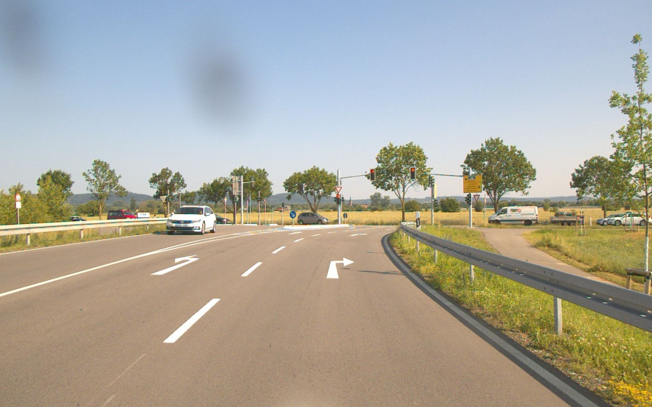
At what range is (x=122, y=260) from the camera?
50.0ft

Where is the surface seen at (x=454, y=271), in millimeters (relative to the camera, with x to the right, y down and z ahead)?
(2644, 1335, 12070)

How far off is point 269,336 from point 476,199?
5745 cm

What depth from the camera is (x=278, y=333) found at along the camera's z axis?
22.6 feet

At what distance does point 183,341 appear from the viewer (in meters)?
6.44

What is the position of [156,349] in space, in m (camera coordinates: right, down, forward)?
(-1.77, 1.46, 6.12)

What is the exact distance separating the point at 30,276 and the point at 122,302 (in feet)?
14.2

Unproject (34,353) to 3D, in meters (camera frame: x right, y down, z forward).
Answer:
(-2.92, 1.43, 5.85)

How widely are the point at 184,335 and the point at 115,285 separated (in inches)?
186

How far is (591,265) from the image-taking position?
1193 inches

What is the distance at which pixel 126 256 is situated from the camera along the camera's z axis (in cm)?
1662

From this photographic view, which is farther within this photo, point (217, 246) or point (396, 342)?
point (217, 246)

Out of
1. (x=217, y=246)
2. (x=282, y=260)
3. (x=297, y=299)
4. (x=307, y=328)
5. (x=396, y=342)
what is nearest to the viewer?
(x=396, y=342)

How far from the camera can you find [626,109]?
37.2 ft

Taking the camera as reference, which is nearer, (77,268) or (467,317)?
(467,317)

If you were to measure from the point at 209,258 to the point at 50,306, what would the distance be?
25.7 feet

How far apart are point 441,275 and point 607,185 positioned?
3.58m

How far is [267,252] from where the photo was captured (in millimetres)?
18770

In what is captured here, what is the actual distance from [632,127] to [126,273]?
10.7m

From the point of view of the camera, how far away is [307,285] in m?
11.0

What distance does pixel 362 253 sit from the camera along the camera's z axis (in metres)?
19.0

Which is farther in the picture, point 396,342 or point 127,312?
point 127,312

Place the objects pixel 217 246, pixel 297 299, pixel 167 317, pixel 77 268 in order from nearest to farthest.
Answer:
pixel 167 317 → pixel 297 299 → pixel 77 268 → pixel 217 246
